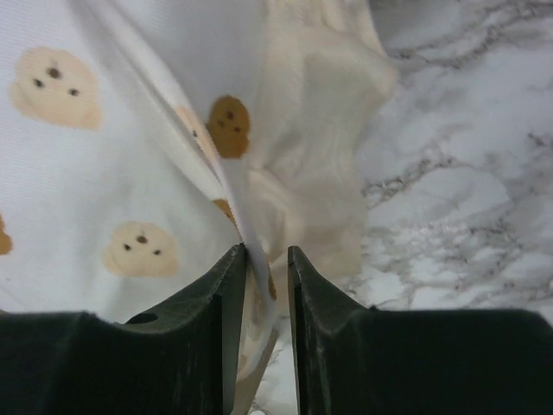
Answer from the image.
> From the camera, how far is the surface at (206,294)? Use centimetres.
9.1 cm.
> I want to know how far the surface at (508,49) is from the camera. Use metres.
0.279 m.
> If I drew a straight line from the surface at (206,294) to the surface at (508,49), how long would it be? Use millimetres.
322 mm.
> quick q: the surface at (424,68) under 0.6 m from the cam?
Yep.
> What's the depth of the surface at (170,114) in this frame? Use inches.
5.7 in.
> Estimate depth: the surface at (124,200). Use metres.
0.166 m.
